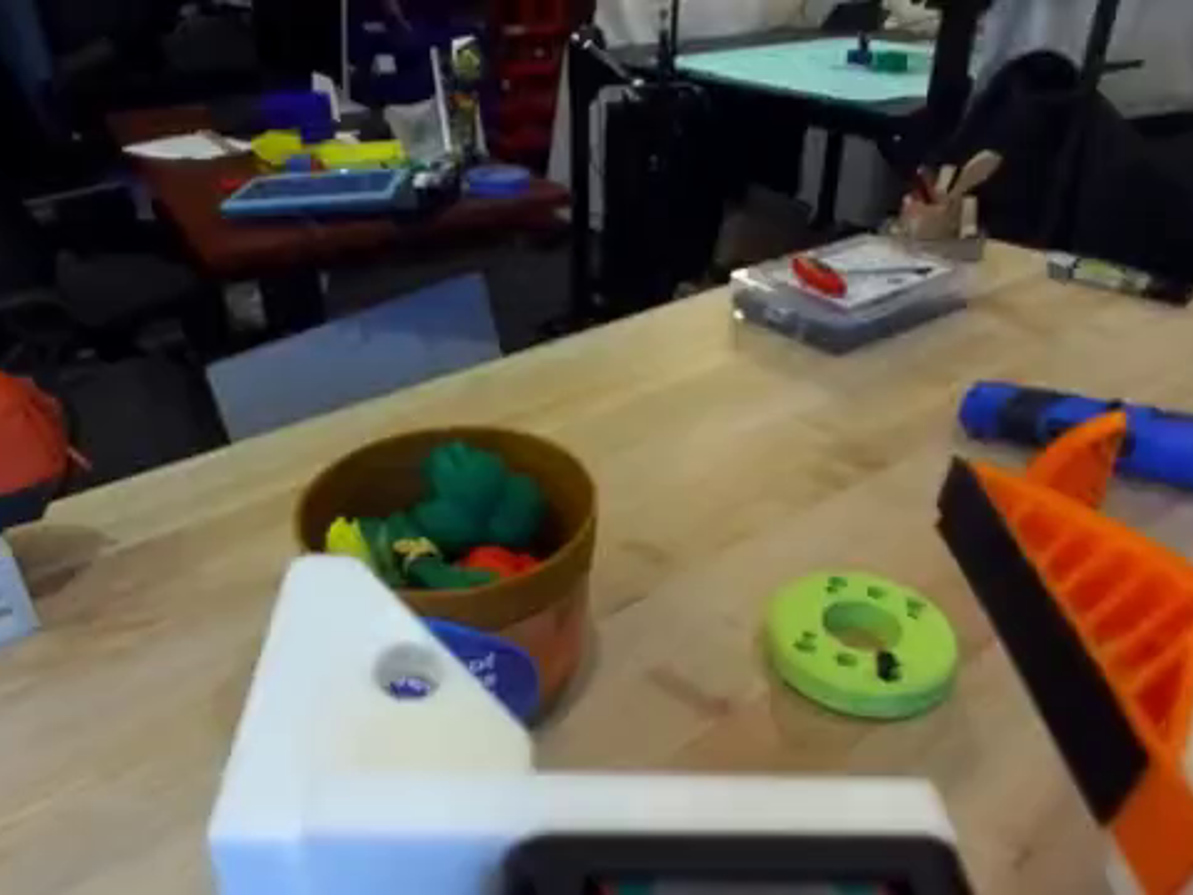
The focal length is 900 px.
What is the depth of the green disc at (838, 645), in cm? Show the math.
Real size ≈ 8.7 cm
Endpoints: (766, 645), (955, 645)
Size in the image = 955 − 766 = 189 px
Distance = focal length × real size ÷ size in the image = 900 × 8.7 ÷ 189 = 41.4 cm
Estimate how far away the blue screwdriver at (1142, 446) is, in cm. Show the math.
Real size ≈ 4.2 cm
Endpoints: (1138, 475), (1149, 409)
Size in the image = √((1149 − 1138)² + (475 − 409)²) = 67 px
Distance = focal length × real size ÷ size in the image = 900 × 4.2 ÷ 67 = 56.4 cm
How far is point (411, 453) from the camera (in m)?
0.465
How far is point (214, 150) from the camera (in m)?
2.108
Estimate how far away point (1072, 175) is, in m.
1.530
